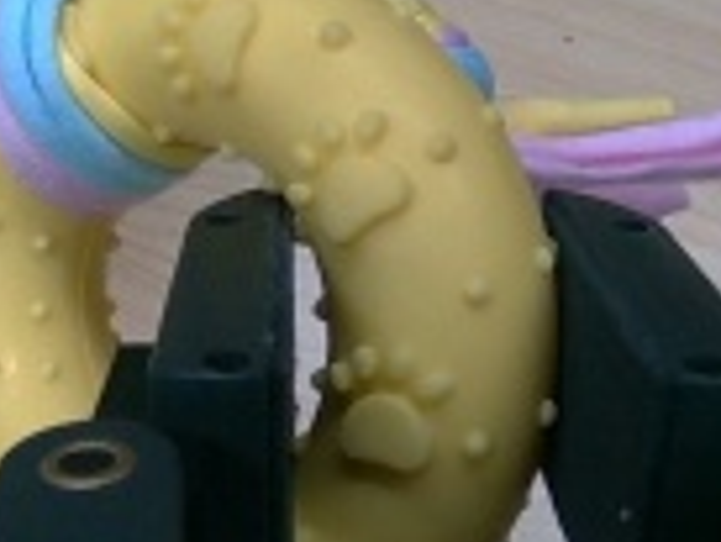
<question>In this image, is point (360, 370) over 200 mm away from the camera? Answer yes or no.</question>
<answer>no</answer>
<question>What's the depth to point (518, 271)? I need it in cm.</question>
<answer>Estimated at 9.2 cm.</answer>
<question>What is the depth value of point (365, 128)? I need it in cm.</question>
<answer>9.1 cm, roughly.</answer>
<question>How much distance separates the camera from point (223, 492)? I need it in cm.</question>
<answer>Maybe 7.8 cm.</answer>
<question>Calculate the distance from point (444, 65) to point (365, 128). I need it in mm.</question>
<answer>The distance is about 10 mm.</answer>
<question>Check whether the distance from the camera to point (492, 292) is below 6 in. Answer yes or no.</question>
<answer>yes</answer>
